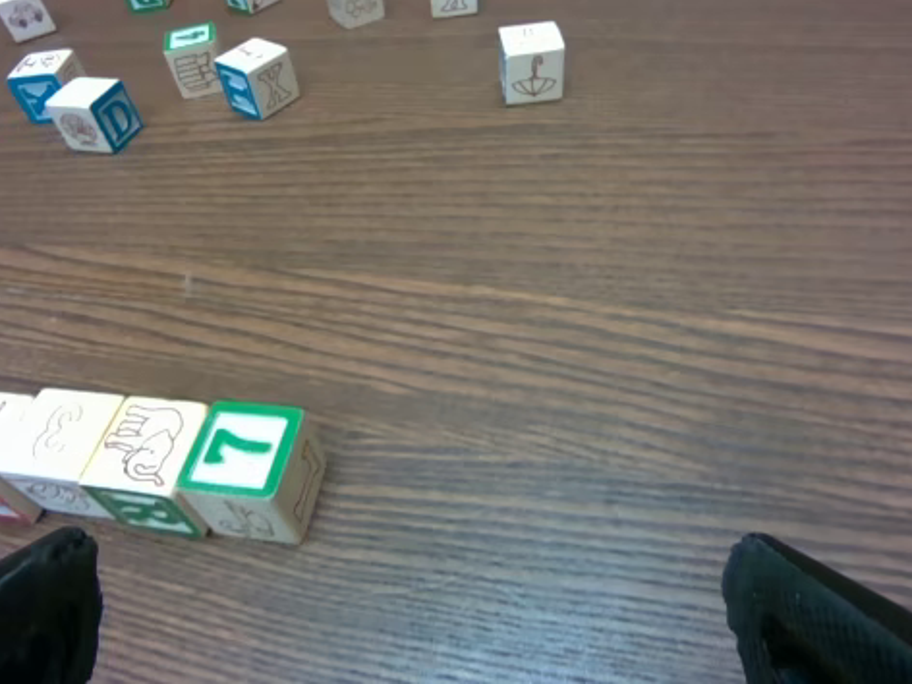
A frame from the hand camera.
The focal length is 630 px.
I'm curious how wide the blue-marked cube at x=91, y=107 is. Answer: 4.1 cm.
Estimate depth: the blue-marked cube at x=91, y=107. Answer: 32.8 cm.
